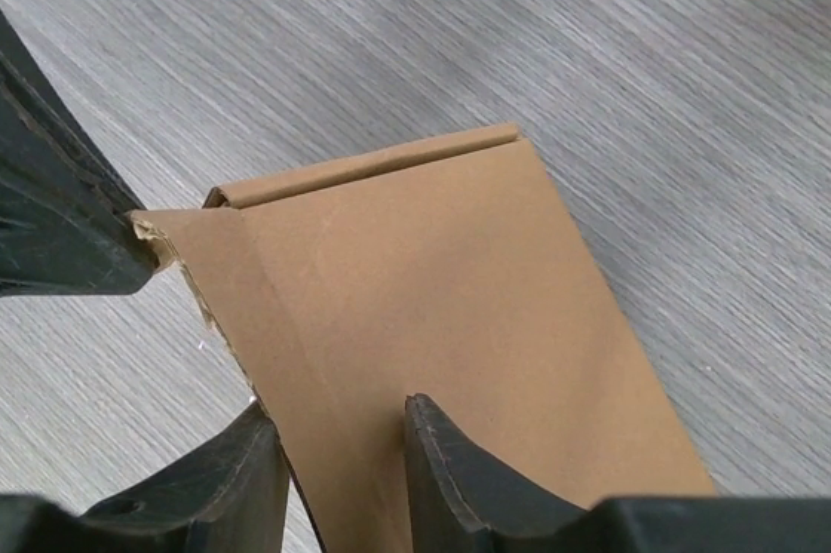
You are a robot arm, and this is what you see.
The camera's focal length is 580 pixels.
What's the along-axis gap between the gripper tips and the shallow brown cardboard tray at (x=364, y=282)?
Options: 21.4 centimeters | 5.6 centimeters | 2.9 centimeters | 11.0 centimeters
Answer:
2.9 centimeters
What's the sideways correction so the jaws line up with the shallow brown cardboard tray, in centimetres?
Answer:
Right: 0.4 centimeters.
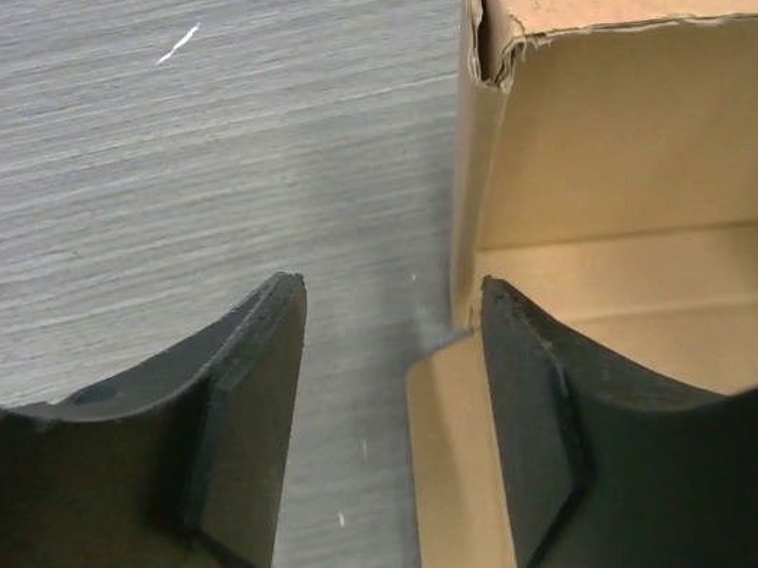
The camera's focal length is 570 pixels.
What's the along-axis gap between the gripper tips and the box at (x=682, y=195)?
Options: 1.9 centimeters | 3.7 centimeters | 1.0 centimeters | 7.2 centimeters
Answer:
3.7 centimeters
What's the sideways correction so the jaws line up with the box?
Options: right: 9.0 centimeters | left: 9.0 centimeters
Answer:
right: 9.0 centimeters
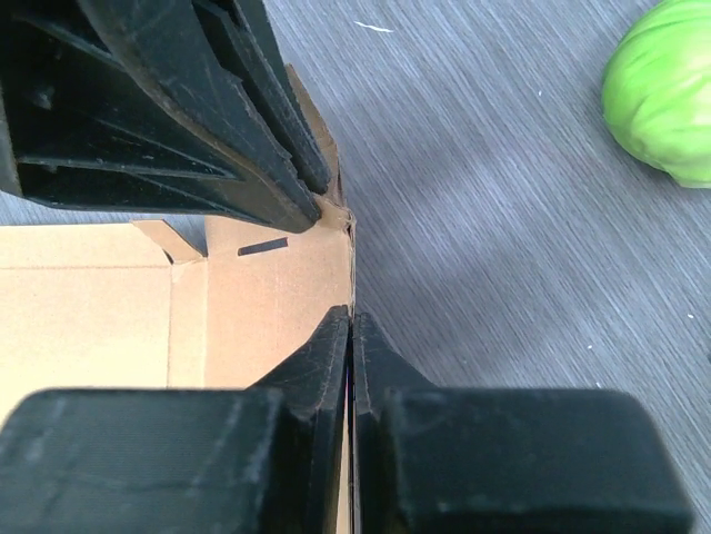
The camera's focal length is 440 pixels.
What's the along-axis gap between the gripper tips and the box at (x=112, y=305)?
Options: 16.2 centimeters | 6.8 centimeters | 10.5 centimeters
Answer:
6.8 centimeters
What's the sideways correction so the jaws line up with the box?
Options: left: 14.7 centimeters | right: 14.7 centimeters
Answer:
left: 14.7 centimeters
